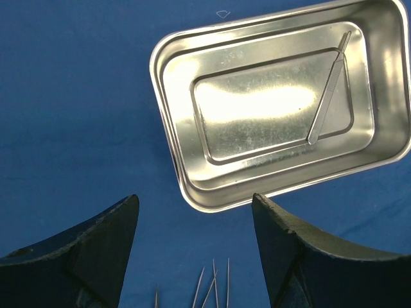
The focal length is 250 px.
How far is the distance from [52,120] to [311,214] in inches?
11.58

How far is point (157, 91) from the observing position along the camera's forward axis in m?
0.21

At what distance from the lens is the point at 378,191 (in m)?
0.30

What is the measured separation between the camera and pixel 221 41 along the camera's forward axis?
24.6 centimetres

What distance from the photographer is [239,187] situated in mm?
267

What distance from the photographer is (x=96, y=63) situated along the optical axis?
9.35 inches

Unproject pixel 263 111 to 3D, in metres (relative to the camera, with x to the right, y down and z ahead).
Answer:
(0.057, -0.047, 0.265)

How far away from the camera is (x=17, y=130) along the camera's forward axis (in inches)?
9.33

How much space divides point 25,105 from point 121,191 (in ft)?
0.40

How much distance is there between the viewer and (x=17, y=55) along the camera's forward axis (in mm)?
227

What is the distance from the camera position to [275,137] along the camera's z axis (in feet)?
0.89

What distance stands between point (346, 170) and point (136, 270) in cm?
24.3

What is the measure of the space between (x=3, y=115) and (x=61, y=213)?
4.25 inches

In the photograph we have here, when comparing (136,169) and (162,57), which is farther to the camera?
(136,169)

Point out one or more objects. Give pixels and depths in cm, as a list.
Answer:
- tray [174, 96]: 25.2 cm

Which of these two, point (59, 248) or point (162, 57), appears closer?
point (59, 248)

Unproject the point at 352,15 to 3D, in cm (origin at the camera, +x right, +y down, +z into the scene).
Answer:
(14.7, -14.4, 25.4)

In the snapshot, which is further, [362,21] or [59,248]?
[362,21]
